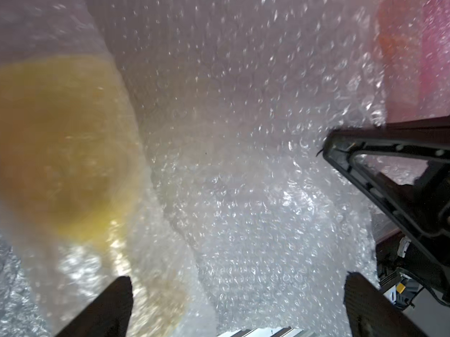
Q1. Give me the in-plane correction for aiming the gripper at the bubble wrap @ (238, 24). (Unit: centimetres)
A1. Move the gripper 0.0 cm left and 8.6 cm up.

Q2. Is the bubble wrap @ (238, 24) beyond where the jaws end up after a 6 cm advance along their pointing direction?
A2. Yes.

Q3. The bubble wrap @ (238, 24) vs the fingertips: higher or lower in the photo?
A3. The bubble wrap @ (238, 24) is higher in the photo.

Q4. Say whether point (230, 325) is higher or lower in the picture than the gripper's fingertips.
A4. In the picture, point (230, 325) appears lower than the gripper's fingertips.

